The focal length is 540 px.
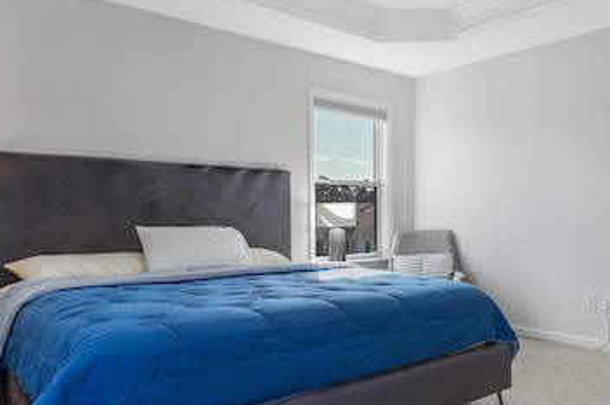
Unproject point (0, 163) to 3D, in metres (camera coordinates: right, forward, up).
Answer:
(-1.72, 3.38, 0.21)

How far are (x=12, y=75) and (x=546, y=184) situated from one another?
388 cm

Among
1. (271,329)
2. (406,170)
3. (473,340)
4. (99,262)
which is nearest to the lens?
(271,329)

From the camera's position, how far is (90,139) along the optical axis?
12.3 feet

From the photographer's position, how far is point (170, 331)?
1.82m

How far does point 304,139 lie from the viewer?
4723 millimetres

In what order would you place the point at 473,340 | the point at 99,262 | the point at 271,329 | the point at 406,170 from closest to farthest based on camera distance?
the point at 271,329 → the point at 473,340 → the point at 99,262 → the point at 406,170

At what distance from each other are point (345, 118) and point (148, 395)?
12.5 feet

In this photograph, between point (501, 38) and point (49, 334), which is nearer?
point (49, 334)

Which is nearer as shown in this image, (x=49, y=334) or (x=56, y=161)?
(x=49, y=334)

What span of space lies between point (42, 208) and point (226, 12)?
1777mm

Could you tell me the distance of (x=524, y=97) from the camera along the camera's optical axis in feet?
14.8

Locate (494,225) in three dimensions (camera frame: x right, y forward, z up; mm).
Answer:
(1735, 4721, -215)

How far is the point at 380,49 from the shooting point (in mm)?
4626

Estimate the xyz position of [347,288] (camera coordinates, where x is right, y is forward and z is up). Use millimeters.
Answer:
(214, 2577, -416)

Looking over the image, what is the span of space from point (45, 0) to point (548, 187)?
12.6 ft

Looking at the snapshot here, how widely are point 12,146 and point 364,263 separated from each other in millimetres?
2914

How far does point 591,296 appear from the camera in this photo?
12.9ft

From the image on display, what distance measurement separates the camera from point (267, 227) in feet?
14.2

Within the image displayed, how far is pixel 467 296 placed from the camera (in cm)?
266

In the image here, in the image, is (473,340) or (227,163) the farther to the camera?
(227,163)

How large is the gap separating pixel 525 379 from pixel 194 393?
2339 millimetres

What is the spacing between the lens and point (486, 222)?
480 centimetres
